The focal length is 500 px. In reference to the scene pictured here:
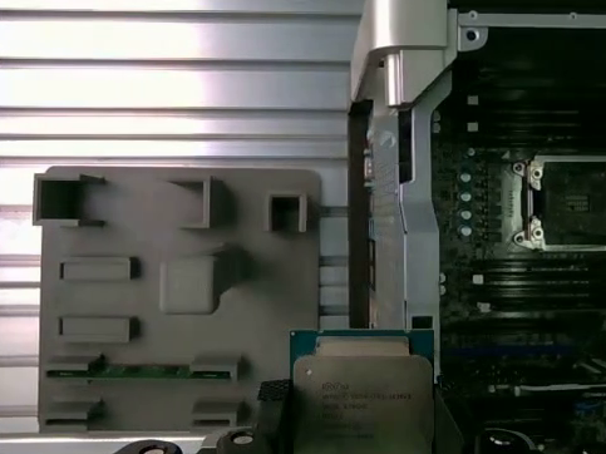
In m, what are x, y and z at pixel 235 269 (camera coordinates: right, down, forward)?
(-0.051, 0.032, 0.386)

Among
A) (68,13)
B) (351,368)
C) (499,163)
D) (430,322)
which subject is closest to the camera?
(351,368)

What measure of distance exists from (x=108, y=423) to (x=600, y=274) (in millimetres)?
403

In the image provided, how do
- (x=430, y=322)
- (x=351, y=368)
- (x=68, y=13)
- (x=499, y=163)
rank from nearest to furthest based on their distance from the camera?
(x=351, y=368), (x=430, y=322), (x=499, y=163), (x=68, y=13)

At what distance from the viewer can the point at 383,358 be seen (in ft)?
0.494

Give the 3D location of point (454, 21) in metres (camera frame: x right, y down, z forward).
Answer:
(0.074, -0.099, 0.233)

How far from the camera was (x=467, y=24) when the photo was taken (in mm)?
232

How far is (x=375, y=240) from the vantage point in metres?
0.346

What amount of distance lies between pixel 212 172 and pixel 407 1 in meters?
0.219

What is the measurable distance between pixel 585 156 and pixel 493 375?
0.613 ft

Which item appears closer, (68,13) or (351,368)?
(351,368)

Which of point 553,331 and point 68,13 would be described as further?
point 68,13

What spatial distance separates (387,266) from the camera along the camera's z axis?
11.51 inches

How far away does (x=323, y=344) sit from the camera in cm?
15.5

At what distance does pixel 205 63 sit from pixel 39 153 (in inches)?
6.00

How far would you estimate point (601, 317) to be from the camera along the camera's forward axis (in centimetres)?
38.0

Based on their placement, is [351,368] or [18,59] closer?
[351,368]

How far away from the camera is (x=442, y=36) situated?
0.758 feet

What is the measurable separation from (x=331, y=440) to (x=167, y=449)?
59 mm

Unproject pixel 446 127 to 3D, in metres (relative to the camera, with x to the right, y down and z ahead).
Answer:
(0.112, -0.078, 0.380)

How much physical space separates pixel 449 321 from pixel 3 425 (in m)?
0.363

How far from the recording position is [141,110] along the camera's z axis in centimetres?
40.8

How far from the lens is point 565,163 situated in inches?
14.82
